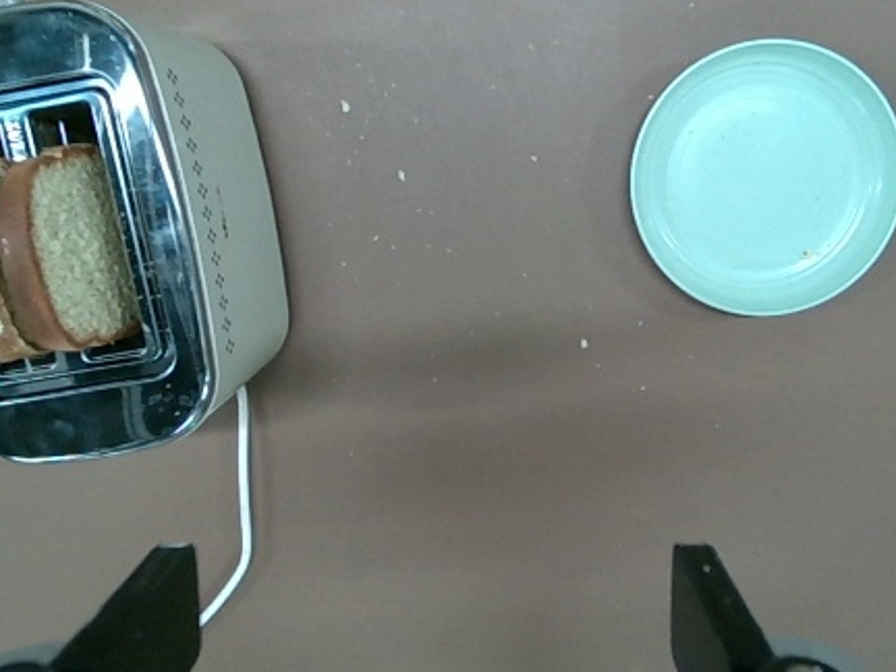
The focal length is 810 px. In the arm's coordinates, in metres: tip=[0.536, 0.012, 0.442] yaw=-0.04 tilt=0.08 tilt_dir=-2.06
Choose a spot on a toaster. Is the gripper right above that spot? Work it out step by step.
Toaster: at (5, 81)
Spot straight below the gripper: (495, 243)
Offset right in the image ≈ -0.251 m
Offset up in the image ≈ 0.117 m
Image right, in the arm's axes = (cos(yaw), sin(yaw)) = (cos(-0.04), sin(-0.04)) = (0.999, -0.040)
Image up, in the arm's axes = (-sin(yaw), cos(yaw)) = (0.040, 0.999)
Move = offset right × image right + offset up × image up = -0.251 × (0.999, -0.040) + 0.117 × (0.040, 0.999) = (-0.246, 0.127) m
New position = tip + move = (0.536, 0.012) + (-0.246, 0.127) = (0.290, 0.139) m
Length of the move = √((-0.246)² + 0.127²) = 0.277 m
Lined up (within 0.02 m)? 0.277 ≥ 0.02, so no
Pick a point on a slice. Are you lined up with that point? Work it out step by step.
Slice: at (54, 218)
Spot straight below the gripper: (495, 243)
Offset right in the image ≈ -0.216 m
Offset up in the image ≈ 0.047 m
Image right, in the arm's axes = (cos(yaw), sin(yaw)) = (cos(-0.04), sin(-0.04)) = (0.999, -0.040)
Image up, in the arm's axes = (-sin(yaw), cos(yaw)) = (0.040, 0.999)
Move = offset right × image right + offset up × image up = -0.216 × (0.999, -0.040) + 0.047 × (0.040, 0.999) = (-0.214, 0.056) m
New position = tip + move = (0.536, 0.012) + (-0.214, 0.056) = (0.322, 0.068) m
Length of the move = √((-0.214)² + 0.056²) = 0.221 m
Lined up (within 0.02 m)? 0.221 ≥ 0.02, so no
